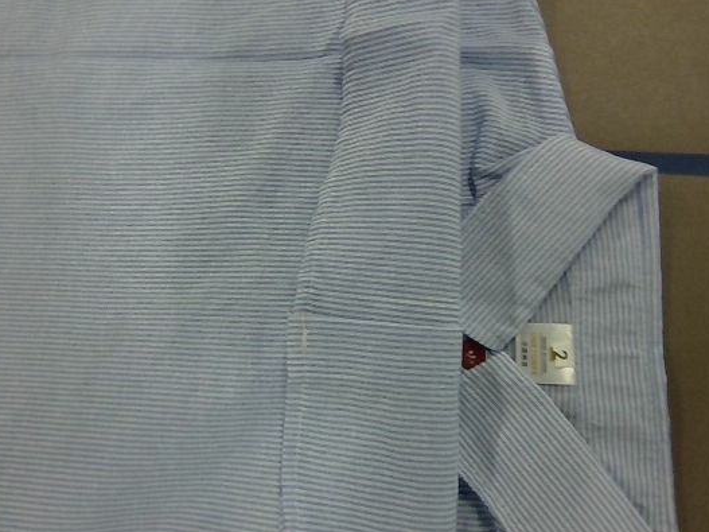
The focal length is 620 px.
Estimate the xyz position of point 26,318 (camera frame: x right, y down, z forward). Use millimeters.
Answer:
(-160, 26, 310)

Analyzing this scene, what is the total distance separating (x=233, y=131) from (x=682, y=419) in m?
0.237

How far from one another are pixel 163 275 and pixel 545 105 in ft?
0.640

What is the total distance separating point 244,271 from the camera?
291 mm

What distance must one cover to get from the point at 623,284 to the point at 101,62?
0.905 feet

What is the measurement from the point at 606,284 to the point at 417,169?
94 mm

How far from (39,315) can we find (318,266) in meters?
0.144

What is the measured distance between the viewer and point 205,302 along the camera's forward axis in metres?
0.292

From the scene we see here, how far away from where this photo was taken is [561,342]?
26.4cm

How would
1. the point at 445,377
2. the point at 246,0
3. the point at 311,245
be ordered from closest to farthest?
the point at 445,377 < the point at 311,245 < the point at 246,0

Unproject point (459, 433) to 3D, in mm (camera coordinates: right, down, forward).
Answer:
(43, 68, 256)

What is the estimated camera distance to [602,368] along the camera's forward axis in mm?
258

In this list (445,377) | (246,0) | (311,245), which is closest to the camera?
(445,377)

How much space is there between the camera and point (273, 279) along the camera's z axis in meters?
0.288

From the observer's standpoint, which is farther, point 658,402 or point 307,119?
point 307,119

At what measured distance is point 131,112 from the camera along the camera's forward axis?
0.314 m

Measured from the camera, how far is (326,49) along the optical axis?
0.299 metres

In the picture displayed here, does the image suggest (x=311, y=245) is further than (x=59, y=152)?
No

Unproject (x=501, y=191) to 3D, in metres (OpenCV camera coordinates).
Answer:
(0.065, -0.033, 0.273)

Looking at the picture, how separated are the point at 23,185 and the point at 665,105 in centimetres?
31.0

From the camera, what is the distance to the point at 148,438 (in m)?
0.284

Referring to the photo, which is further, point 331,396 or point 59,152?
point 59,152

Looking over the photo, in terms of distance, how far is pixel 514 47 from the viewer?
0.926 ft
